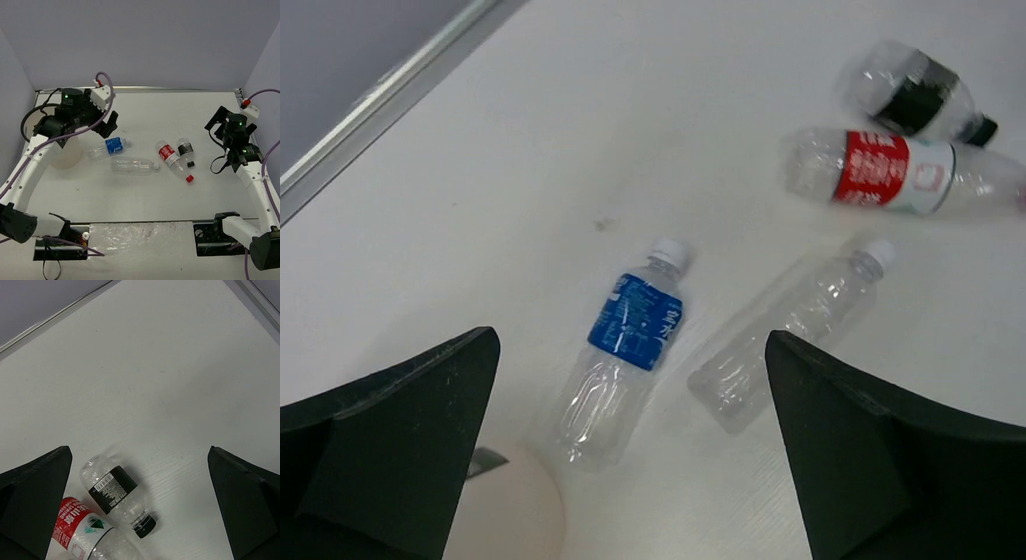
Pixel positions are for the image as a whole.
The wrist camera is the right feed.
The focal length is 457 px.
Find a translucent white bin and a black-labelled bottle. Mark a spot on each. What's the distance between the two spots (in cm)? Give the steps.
Translucent white bin: pixel (509, 516), depth ≈ 40.1 cm
Black-labelled bottle: pixel (914, 98), depth ≈ 39.6 cm
Gap across the image ≈ 51.4 cm
Depth gap = 40.1 - 39.6 = 0.5 cm
Straight-line distance = sqrt(gap across the image^2 + depth gap^2) = sqrt(51.4^2 + 0.5^2) = 51.4 cm
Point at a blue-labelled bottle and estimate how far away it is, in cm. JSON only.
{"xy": [636, 332], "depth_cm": 37.8}
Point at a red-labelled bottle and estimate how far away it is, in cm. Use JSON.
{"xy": [894, 173], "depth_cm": 38.2}
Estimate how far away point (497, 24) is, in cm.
52.0
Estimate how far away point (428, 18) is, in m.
0.488
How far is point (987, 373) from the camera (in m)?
0.400
